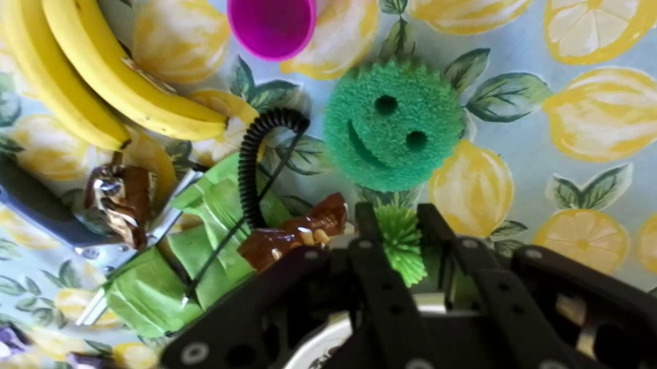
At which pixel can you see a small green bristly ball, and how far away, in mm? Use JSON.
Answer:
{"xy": [402, 243], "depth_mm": 162}

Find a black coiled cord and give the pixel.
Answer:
[249,169]

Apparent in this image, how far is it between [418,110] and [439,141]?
0.027 meters

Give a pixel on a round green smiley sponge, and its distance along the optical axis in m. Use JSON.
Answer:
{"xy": [392, 128], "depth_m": 0.266}

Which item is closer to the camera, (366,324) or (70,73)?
(366,324)

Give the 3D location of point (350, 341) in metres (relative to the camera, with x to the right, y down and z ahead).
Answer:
(0.005, 0.037, 0.089)

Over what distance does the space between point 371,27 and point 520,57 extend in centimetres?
10.7

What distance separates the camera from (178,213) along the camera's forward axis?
0.366m

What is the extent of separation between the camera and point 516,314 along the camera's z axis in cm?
8.8

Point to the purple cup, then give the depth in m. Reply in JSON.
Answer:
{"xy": [272, 25], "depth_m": 0.269}

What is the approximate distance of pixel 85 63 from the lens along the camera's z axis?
28.0 cm

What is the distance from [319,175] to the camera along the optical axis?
333 millimetres

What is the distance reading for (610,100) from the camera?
0.270m

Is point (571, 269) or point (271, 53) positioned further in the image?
point (271, 53)

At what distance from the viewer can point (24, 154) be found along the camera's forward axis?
36.8cm

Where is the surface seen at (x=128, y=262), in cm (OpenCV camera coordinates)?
(-20.9, 8.0, 39.2)

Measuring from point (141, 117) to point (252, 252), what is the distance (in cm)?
14.1

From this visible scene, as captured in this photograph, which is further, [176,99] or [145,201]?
[145,201]

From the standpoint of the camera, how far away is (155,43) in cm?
30.1

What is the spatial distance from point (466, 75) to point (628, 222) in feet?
0.616

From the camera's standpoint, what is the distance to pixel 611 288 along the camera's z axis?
10.4cm
